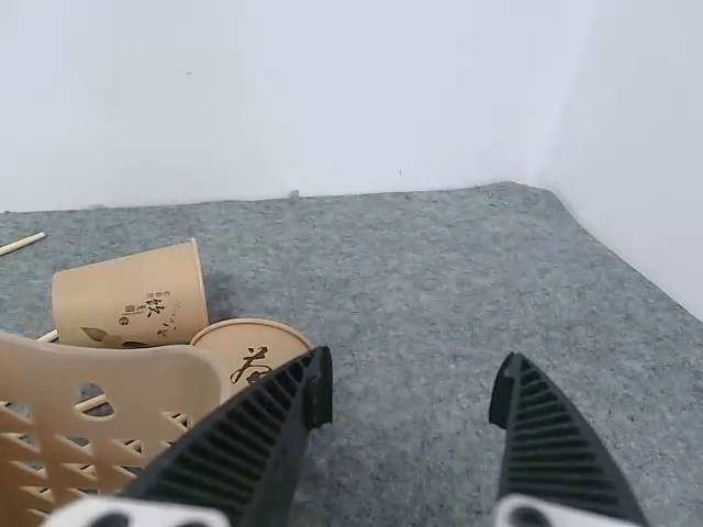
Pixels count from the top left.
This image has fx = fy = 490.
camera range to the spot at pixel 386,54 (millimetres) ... 515
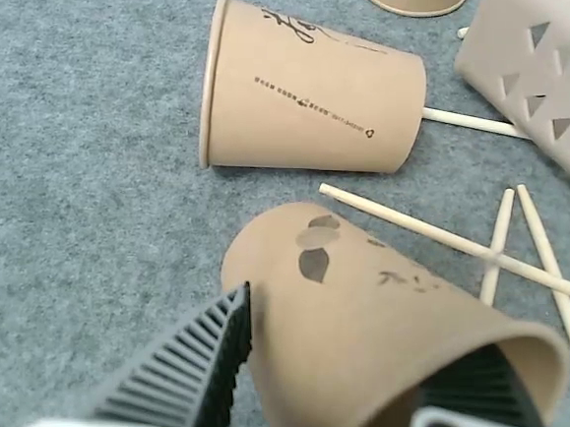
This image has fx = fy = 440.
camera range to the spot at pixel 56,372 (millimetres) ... 172
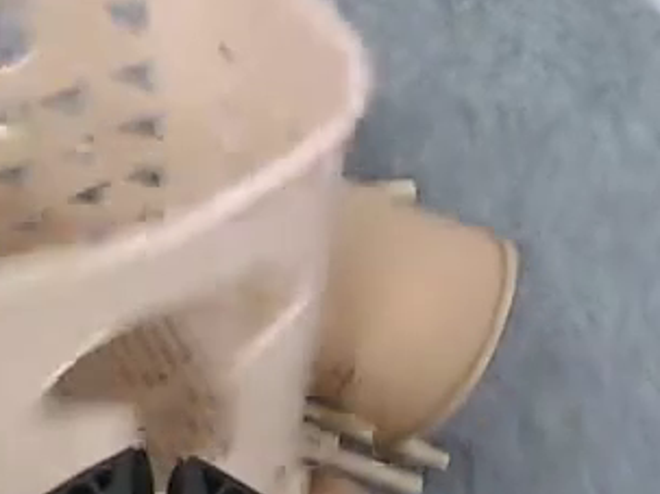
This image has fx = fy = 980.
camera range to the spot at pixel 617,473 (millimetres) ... 404
